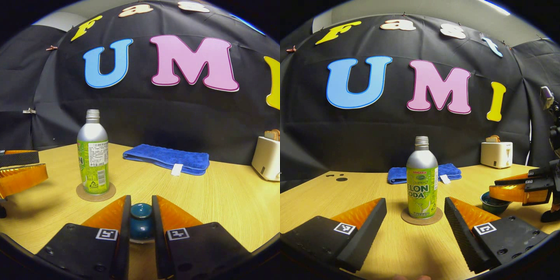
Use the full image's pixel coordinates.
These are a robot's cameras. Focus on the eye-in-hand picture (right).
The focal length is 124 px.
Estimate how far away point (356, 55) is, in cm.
48.1
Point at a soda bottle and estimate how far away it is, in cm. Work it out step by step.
Position in the image: (421, 183)
Edge pixels: (406, 177), (437, 177)
Span in pixels = 437 - 406 = 31 px
Physical span ~ 5.9 cm
Depth = focal length * physical span / span in pixels = 124 * 5.9 / 31 = 23.6 cm
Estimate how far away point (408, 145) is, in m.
0.584
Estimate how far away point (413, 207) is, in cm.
23.2
